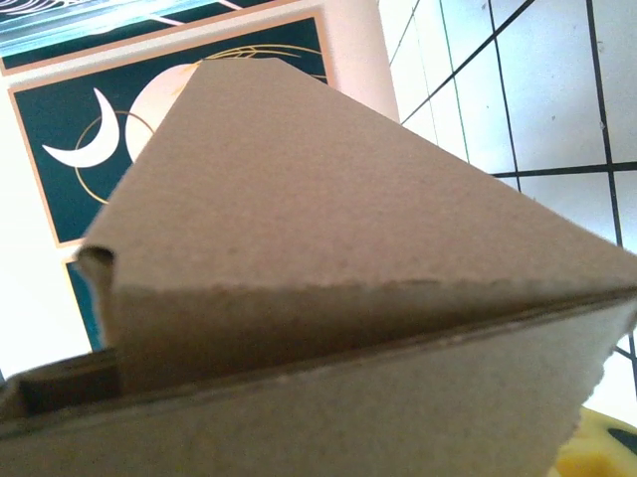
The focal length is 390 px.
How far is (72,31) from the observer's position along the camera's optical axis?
28.18 inches

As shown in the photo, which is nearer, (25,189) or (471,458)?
(471,458)

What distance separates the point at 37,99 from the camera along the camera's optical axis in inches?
29.29

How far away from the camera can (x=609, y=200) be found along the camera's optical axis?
7.66 inches

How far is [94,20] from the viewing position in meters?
0.71

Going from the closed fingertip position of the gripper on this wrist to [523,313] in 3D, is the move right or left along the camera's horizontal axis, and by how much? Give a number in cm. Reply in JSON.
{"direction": "right", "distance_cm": 2.6}

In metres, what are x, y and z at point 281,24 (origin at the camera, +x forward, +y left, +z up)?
(0.726, 0.069, 0.407)

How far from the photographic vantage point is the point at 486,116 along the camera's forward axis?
1.051 ft

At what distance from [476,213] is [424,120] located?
1.610 ft

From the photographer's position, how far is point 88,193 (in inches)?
30.27

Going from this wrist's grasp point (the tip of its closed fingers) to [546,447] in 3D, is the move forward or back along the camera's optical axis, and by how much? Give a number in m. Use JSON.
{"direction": "back", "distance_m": 0.035}

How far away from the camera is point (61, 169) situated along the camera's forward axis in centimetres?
76.2

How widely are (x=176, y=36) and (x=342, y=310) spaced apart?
0.84m

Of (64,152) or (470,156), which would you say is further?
(64,152)

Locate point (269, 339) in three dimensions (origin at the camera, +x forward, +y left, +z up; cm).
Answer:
(5.1, 0.6, -1.2)

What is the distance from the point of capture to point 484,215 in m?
0.07

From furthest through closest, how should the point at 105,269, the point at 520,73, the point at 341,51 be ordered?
1. the point at 341,51
2. the point at 520,73
3. the point at 105,269

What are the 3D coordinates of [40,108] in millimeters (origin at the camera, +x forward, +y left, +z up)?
(746, 533, 257)

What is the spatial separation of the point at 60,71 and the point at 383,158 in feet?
2.88

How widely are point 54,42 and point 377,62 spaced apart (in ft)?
1.97

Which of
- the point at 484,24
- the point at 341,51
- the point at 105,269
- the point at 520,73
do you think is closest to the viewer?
the point at 105,269

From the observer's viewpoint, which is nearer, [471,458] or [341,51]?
[471,458]

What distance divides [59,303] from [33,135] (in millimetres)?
336

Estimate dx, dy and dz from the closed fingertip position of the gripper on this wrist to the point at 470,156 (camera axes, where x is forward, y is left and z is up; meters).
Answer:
(0.286, -0.145, 0.118)

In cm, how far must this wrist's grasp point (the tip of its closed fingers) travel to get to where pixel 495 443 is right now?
4.3

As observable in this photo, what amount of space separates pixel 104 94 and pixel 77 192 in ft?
0.64

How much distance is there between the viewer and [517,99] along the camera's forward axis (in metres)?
0.27
